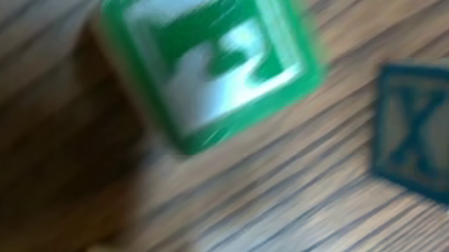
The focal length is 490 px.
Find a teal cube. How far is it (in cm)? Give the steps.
Pixel: (207, 40)
Opposite edges: (125, 85), (297, 2)
Span in the image = sqrt((297 - 125)^2 + (85 - 2)^2) = 191 px
Actual span ≈ 3.1 cm
Depth = focal length * actual span / span in the image = 490 * 3.1 / 191 = 8.0 cm
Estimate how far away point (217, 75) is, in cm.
7.9
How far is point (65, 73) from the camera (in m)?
0.103
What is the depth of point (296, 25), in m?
0.081
